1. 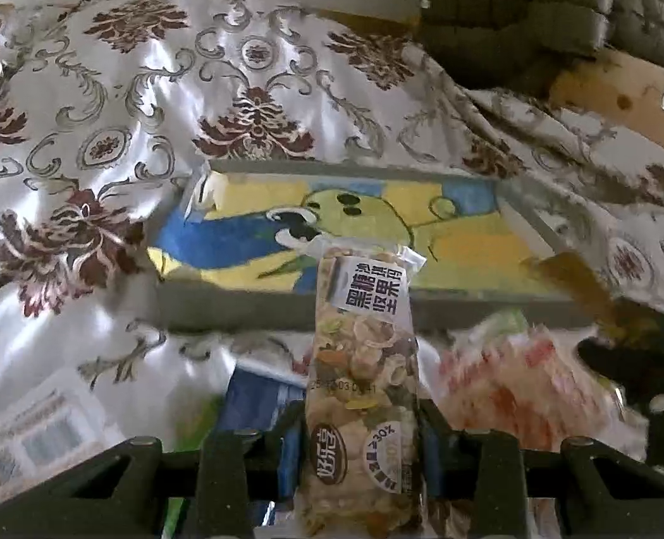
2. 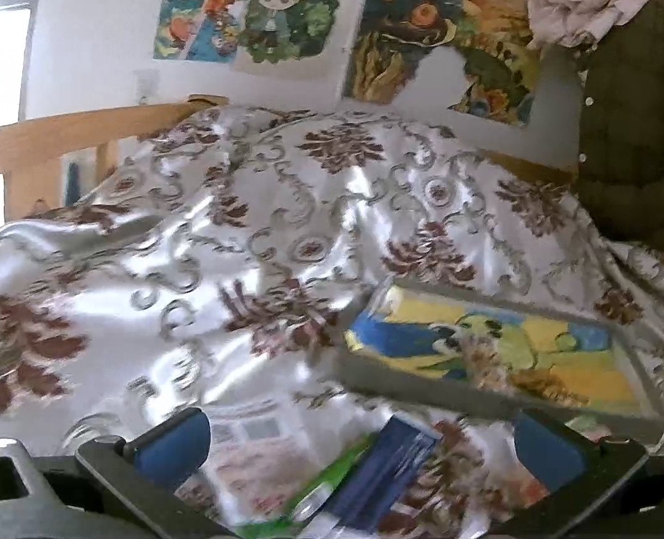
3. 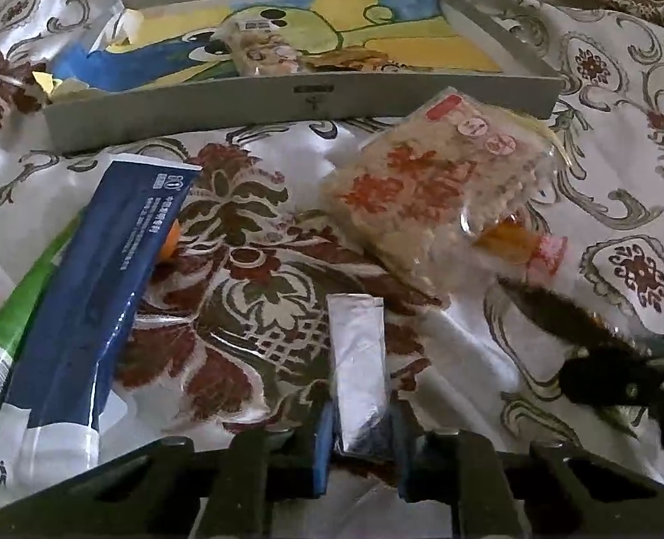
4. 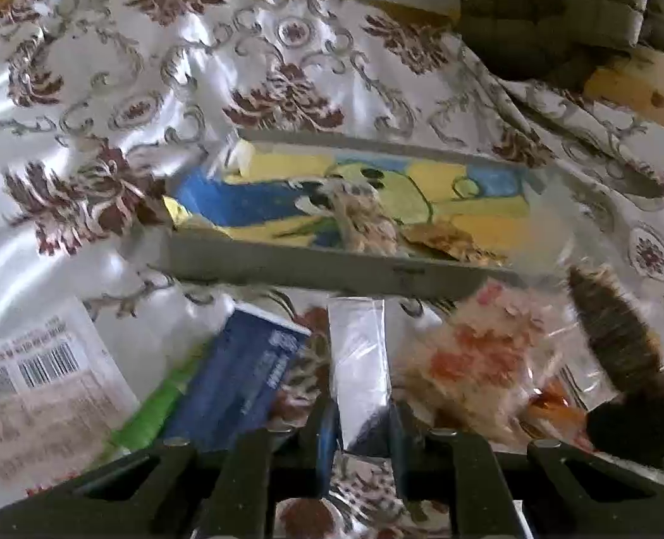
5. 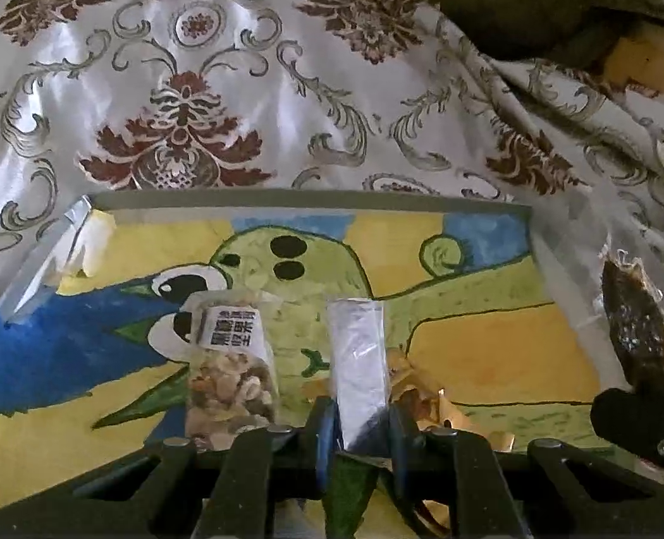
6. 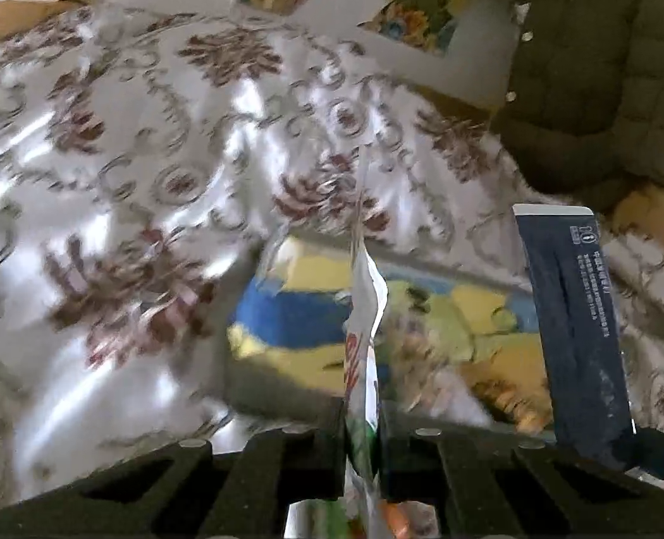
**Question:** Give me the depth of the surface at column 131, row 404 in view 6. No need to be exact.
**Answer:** 25 centimeters

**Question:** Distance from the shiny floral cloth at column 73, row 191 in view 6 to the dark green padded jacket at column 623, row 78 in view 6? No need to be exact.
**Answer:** 88 centimeters

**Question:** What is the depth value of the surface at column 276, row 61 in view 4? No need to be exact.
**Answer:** 61 centimeters

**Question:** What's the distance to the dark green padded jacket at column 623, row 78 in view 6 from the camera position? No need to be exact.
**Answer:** 71 centimeters

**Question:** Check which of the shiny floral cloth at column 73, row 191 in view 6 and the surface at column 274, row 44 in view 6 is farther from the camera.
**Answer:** the surface at column 274, row 44 in view 6

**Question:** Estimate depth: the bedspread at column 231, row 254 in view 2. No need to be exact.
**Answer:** 61 centimeters

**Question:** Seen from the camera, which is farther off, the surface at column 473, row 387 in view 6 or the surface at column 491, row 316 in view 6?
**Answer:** the surface at column 491, row 316 in view 6

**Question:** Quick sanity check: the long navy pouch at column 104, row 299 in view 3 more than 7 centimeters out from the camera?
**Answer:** yes

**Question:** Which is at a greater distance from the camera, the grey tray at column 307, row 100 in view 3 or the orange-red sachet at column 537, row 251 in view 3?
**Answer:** the grey tray

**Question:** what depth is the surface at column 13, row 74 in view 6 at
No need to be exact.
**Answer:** 45 centimeters

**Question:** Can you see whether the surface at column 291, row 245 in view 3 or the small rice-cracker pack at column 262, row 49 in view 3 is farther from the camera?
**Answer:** the small rice-cracker pack at column 262, row 49 in view 3

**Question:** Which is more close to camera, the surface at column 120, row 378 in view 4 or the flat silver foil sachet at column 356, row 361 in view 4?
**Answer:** the flat silver foil sachet at column 356, row 361 in view 4

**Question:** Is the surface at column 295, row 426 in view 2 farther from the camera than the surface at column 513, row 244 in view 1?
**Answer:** no

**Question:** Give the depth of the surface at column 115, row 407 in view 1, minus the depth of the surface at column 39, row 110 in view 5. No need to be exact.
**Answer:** -12 centimeters

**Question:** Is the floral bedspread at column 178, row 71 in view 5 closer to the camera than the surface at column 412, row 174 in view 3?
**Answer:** no

